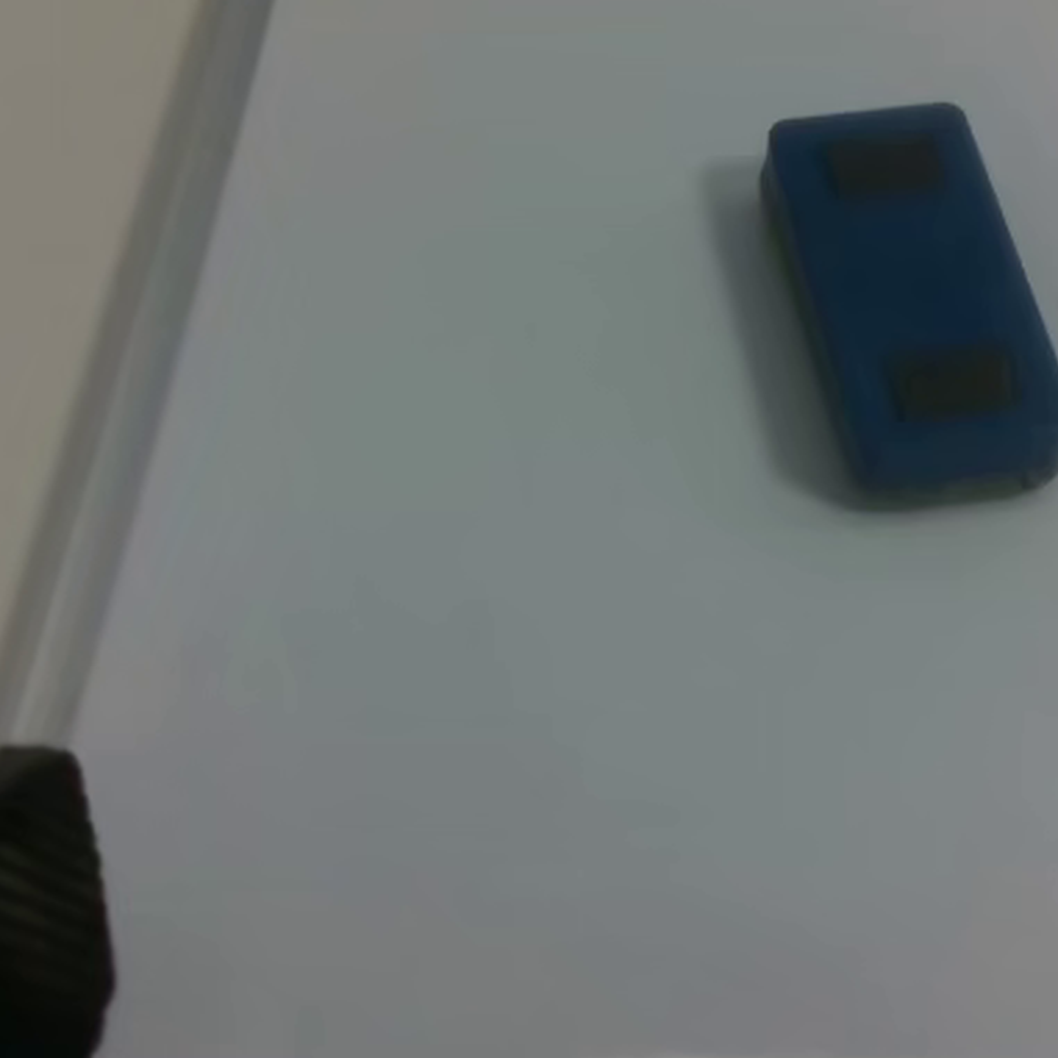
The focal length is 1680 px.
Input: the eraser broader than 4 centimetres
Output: Yes
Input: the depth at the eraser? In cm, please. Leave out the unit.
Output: 43.1
